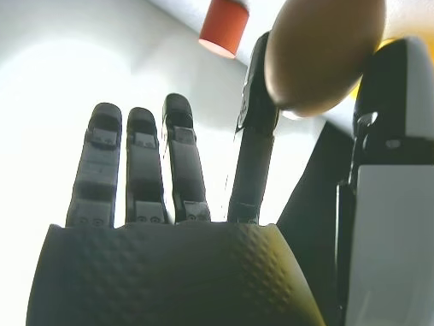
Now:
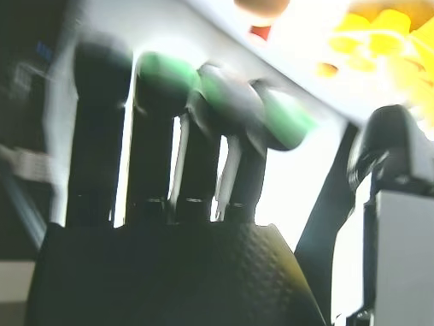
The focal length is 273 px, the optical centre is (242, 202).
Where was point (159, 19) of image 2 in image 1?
[40, 2]
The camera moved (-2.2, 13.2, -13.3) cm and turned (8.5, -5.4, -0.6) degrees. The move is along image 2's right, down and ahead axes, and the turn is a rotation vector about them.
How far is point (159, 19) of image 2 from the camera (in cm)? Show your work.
Same point in image 1: (40, 2)
Lens distortion: too large to triangulate
Estimated depth ≈ 38.0 cm
